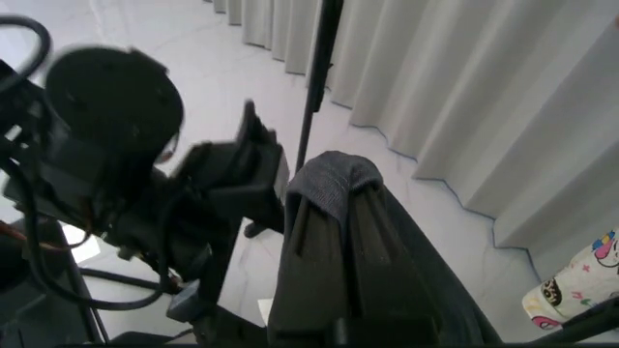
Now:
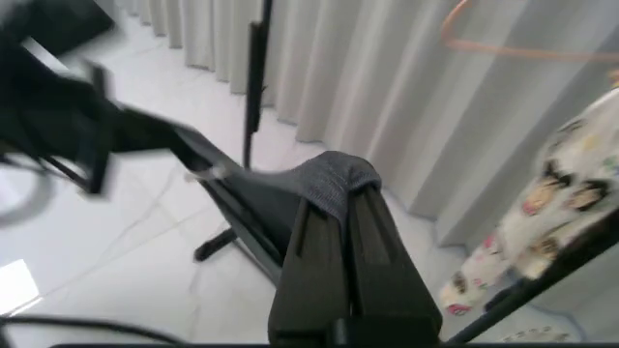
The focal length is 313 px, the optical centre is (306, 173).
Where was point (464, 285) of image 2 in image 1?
[558, 297]
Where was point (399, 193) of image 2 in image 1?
[457, 187]
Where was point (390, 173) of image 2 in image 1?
[448, 165]
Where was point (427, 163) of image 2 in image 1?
[494, 157]
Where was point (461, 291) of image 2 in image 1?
[554, 303]
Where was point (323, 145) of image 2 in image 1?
[378, 131]
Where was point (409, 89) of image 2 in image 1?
[482, 74]
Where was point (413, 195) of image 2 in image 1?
[473, 191]
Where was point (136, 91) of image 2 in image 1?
[196, 66]
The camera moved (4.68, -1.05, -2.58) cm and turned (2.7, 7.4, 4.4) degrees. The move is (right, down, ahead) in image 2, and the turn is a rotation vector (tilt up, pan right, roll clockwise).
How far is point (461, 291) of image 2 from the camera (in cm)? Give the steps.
In image 1: (554, 303)
Lens distortion: small
With the camera's turn undone = (554, 303) rotated by (-2.7, -7.4, -4.4) degrees = (507, 291)
Parallax in x = 507 - 461 = 46 px
Pixels from centre = 507 - 306 = 201 px
Depth = (focal length × move right - pixels from centre × move ahead) / parallax = (313 × 4.68 - 201 × (-2.58)) / 46 = (1464.84 - (-518.58)) / 46 = 1983.42 / 46 = 43.1 cm
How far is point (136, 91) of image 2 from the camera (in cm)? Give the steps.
In image 1: (196, 66)
Lens distortion: small
With the camera's turn undone = (196, 66) rotated by (-2.7, -7.4, -4.4) degrees = (142, 87)
Parallax in x = 142 - 136 = 6 px, too small to triangulate
Estimated depth ≈ 166.6 cm
